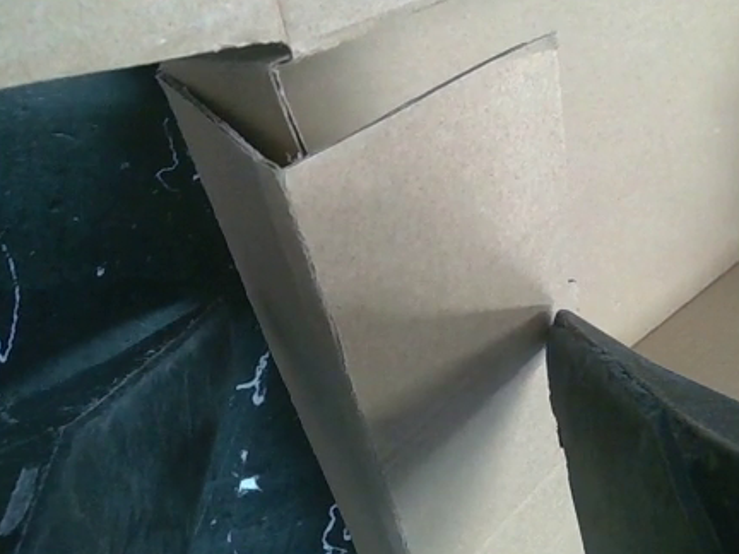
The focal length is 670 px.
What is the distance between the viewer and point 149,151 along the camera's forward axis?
0.474 feet

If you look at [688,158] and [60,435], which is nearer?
[60,435]

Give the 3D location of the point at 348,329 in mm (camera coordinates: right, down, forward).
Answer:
(-3, 9, 113)

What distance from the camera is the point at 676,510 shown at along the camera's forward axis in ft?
0.27

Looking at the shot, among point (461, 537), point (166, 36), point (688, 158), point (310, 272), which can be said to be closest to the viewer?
point (166, 36)

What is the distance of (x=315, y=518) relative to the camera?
22.0 cm

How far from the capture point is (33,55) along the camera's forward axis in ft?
0.23

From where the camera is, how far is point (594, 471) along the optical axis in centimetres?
11.4

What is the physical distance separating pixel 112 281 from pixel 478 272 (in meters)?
0.08

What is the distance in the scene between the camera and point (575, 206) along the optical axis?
0.742ft

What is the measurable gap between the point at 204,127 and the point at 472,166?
0.161ft

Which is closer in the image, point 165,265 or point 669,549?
point 669,549

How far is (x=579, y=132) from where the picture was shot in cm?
21.3

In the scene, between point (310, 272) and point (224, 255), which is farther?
point (224, 255)

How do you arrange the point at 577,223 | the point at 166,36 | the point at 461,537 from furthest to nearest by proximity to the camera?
the point at 577,223
the point at 461,537
the point at 166,36

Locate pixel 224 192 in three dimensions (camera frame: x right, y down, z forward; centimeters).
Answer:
(-2.8, -1.7, 13.2)

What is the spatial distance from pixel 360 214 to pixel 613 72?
0.15 meters

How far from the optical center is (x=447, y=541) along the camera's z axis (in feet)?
0.50

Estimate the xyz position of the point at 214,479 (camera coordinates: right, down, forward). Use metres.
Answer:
(-0.043, 0.056, 0.189)

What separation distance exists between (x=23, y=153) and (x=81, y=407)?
6.6 centimetres

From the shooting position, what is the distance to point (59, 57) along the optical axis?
0.07 m

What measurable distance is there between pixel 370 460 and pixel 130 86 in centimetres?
9.0

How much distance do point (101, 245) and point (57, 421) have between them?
7.0 cm
